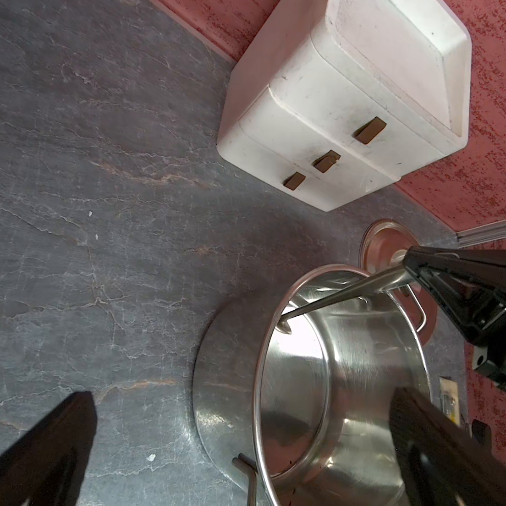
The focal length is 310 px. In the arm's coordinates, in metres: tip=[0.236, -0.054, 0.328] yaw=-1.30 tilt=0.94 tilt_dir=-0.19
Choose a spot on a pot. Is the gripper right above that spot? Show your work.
Pot: at (368, 350)
Where the gripper would land: (97, 360)
Gap right in the image ≈ 0.357 m
Gap up in the image ≈ 0.008 m
Image right, in the arm's axes = (cos(yaw), sin(yaw)) = (cos(-1.30), sin(-1.30)) = (0.267, -0.964)
Image up, in the arm's axes = (-sin(yaw), cos(yaw)) = (0.964, 0.267)
Move = gap right × image right + gap up × image up = 0.357 × (0.267, -0.964) + 0.008 × (0.964, 0.267) = (0.103, -0.342) m
Target = tip + move = (0.236, -0.054) + (0.103, -0.342) = (0.339, -0.396) m
Distance to move = √(0.103² + (-0.342)²) = 0.357 m
Lined up (within 0.02 m)? 0.357 ≥ 0.02, so no
